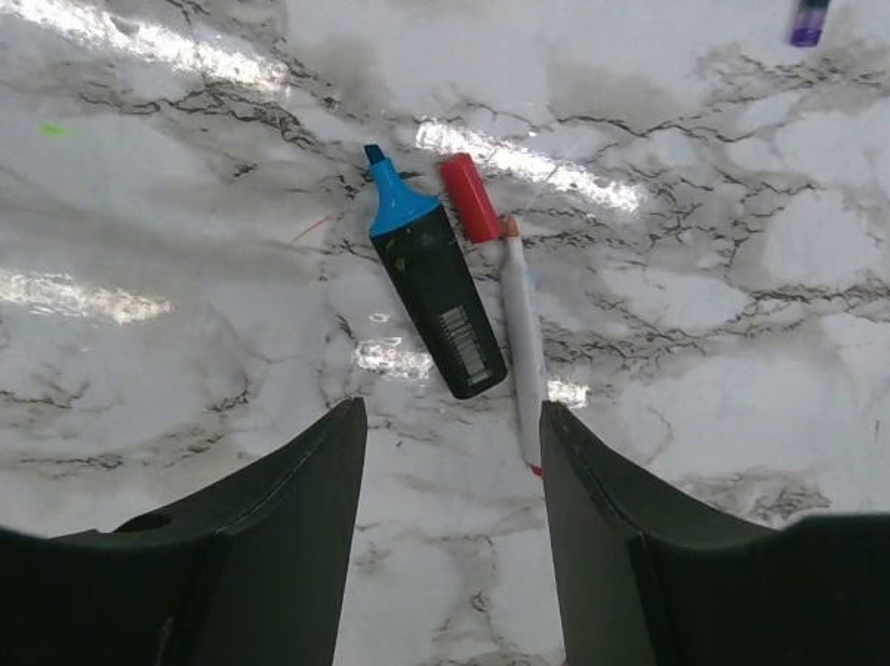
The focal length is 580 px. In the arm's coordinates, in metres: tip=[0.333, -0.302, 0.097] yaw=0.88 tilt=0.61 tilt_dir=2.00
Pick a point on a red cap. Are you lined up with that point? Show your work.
Red cap: pixel (471, 218)
Where the gripper would land if lowered vertically: (400, 327)
Error right in the picture: about 0.027 m
Error up in the picture: about 0.042 m
Picture right, in the arm's axes = (cos(yaw), sin(yaw)) = (cos(0.88), sin(0.88)) = (0.637, 0.771)
Picture up, in the arm's axes = (-sin(yaw), cos(yaw)) = (-0.771, 0.637)
Move = error right * picture right + error up * picture up = 0.027 * (0.637, 0.771) + 0.042 * (-0.771, 0.637) = (-0.015, 0.048) m
Target = tip + move = (0.333, -0.302) + (-0.015, 0.048) = (0.318, -0.254) m
Length of the move = sqrt((-0.015)^2 + 0.048^2) = 0.050 m
Lined up (within 0.02 m)? 0.050 >= 0.02, so no
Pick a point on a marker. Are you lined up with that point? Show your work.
Marker: pixel (437, 299)
Where the gripper would land if lowered vertically: (400, 327)
Error right in the picture: about 0.012 m
Error up in the picture: about 0.014 m
Picture right, in the arm's axes = (cos(yaw), sin(yaw)) = (cos(0.88), sin(0.88)) = (0.637, 0.771)
Picture up, in the arm's axes = (-sin(yaw), cos(yaw)) = (-0.771, 0.637)
Move = error right * picture right + error up * picture up = 0.012 * (0.637, 0.771) + 0.014 * (-0.771, 0.637) = (-0.003, 0.018) m
Target = tip + move = (0.333, -0.302) + (-0.003, 0.018) = (0.330, -0.284) m
Length of the move = sqrt((-0.003)^2 + 0.018^2) = 0.018 m
Lined up (within 0.02 m)? 0.018 < 0.02, so yes
